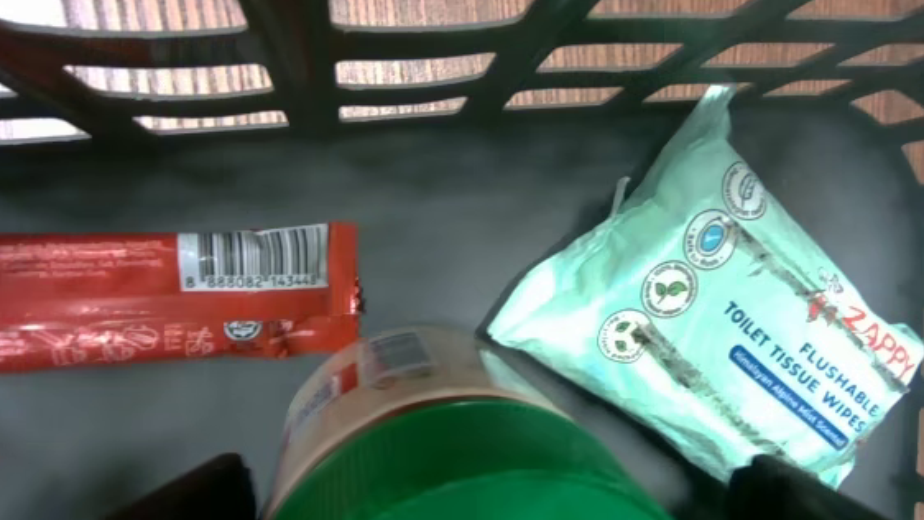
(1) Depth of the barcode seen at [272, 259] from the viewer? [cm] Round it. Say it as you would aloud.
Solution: twelve centimetres
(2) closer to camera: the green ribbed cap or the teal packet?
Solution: the green ribbed cap
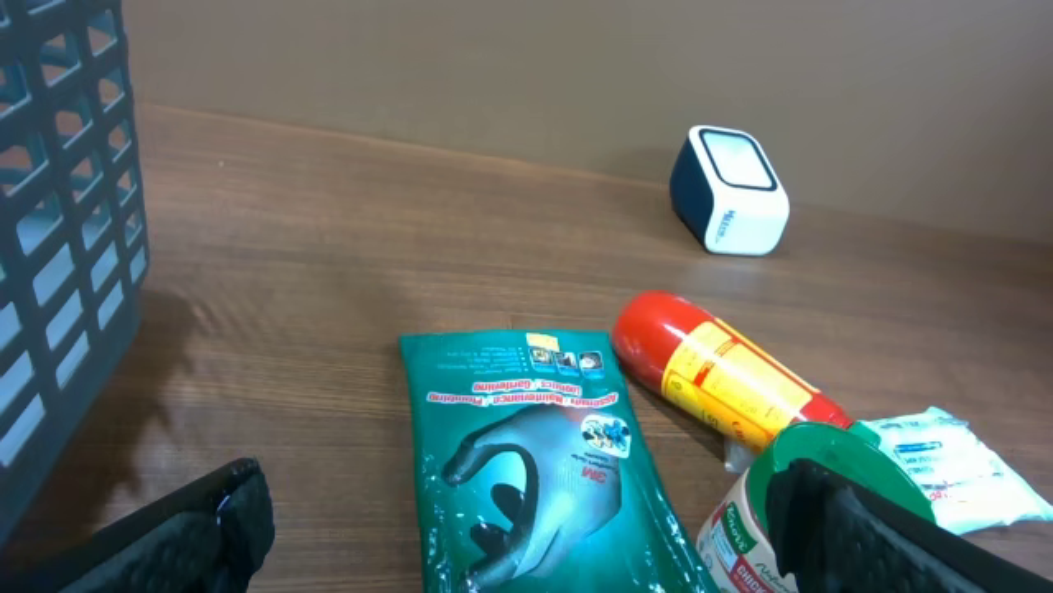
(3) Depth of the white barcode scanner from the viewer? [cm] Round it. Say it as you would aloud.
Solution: fifty-one centimetres
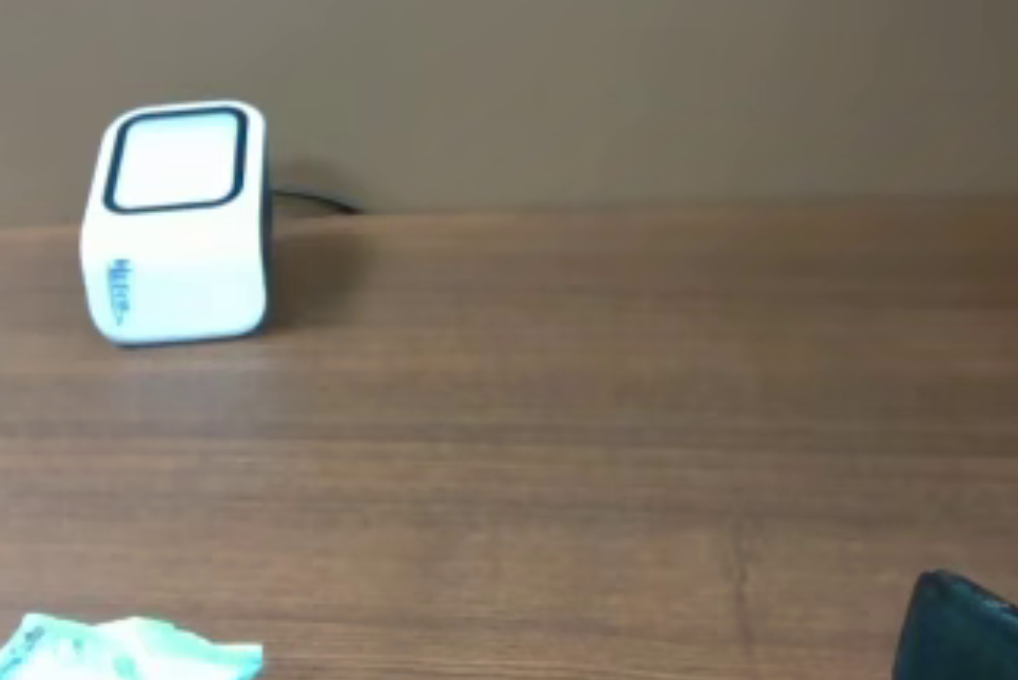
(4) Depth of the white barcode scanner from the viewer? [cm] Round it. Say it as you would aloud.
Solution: fifty-one centimetres
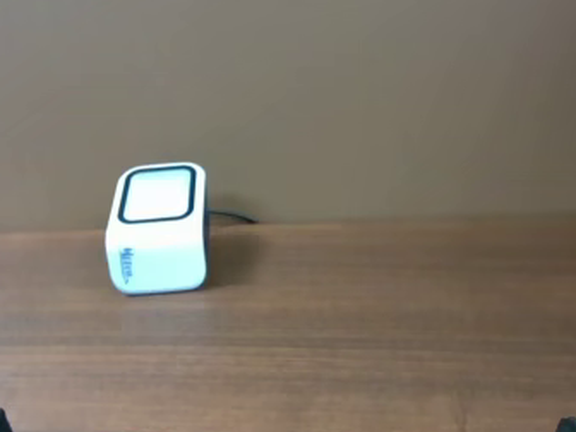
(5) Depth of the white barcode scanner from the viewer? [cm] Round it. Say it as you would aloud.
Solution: fifty centimetres
